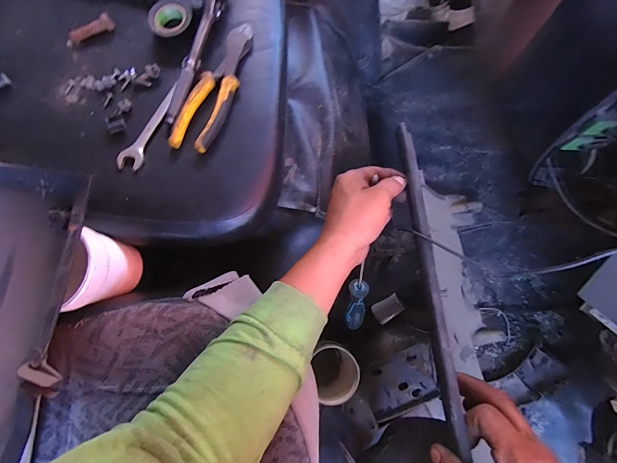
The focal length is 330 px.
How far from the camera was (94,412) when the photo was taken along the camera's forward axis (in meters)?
0.33

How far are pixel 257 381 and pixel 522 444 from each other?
0.21 m

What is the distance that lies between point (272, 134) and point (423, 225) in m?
0.20

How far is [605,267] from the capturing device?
1.418ft

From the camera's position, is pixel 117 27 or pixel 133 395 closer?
pixel 133 395

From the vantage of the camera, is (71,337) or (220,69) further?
(220,69)

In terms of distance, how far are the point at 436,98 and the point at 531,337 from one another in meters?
0.54

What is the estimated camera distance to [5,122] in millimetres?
357

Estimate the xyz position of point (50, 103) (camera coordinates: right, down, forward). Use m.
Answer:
(-0.311, -0.154, 0.374)

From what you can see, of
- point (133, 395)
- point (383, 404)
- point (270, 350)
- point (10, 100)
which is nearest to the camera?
point (270, 350)

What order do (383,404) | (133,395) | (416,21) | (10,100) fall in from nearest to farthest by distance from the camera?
(133,395), (10,100), (383,404), (416,21)

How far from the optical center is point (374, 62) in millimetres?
715

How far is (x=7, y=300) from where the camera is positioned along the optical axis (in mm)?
293

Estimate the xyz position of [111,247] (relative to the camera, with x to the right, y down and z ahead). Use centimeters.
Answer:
(-21.2, 1.7, 34.3)

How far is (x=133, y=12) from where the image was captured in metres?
0.41

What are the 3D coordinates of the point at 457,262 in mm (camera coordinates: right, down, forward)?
(253, 52, 598)

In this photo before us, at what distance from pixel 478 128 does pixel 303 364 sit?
0.67 m

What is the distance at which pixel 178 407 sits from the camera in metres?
0.27

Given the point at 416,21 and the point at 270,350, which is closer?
the point at 270,350

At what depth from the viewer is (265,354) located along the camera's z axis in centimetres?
29.9

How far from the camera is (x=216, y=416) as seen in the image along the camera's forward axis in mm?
271

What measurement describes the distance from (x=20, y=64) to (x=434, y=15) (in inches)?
37.37

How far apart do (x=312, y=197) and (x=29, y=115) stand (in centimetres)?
36.3
